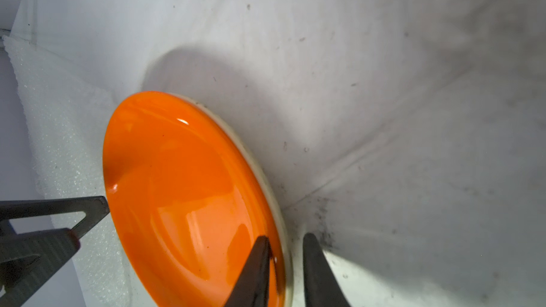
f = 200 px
fingertips to the orange plate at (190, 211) ... 7.0 cm
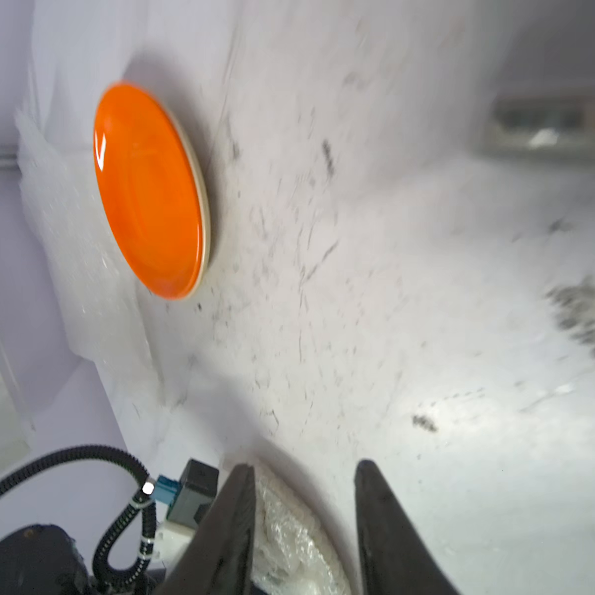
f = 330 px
fingertips to the orange plate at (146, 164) ... 25.4 cm
